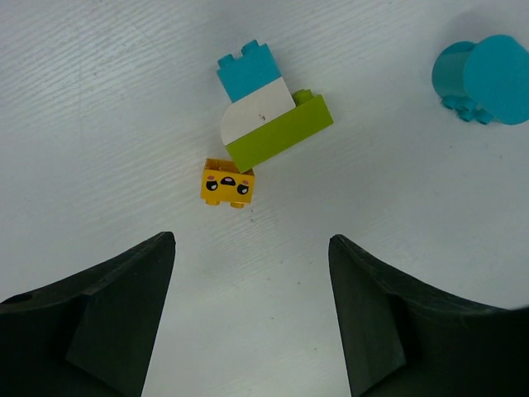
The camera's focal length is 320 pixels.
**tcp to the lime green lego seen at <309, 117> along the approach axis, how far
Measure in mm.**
Approximately 78 mm.

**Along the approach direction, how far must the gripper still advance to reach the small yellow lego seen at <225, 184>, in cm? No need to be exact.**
About 5 cm along the axis.

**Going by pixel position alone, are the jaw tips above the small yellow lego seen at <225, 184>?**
Nope.

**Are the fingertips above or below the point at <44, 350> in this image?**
In the image, the fingertips are above the point at <44, 350>.

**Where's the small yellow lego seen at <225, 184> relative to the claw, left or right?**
Left, that's it.

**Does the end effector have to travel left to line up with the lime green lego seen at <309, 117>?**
Nope

